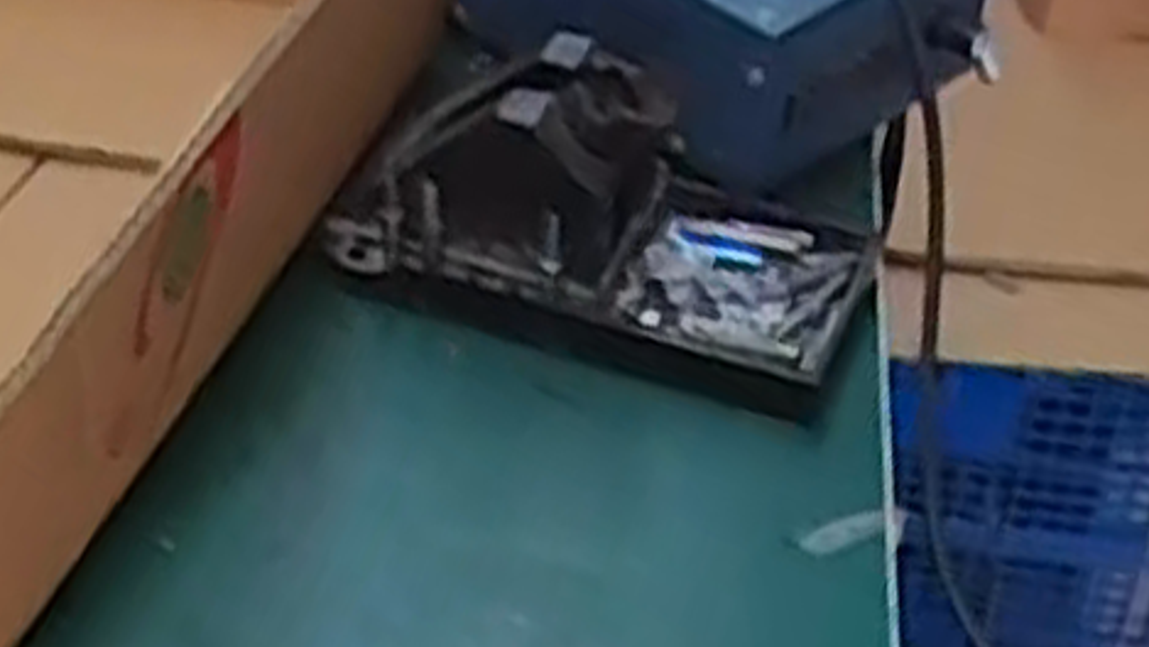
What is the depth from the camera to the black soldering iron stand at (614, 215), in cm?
54.3
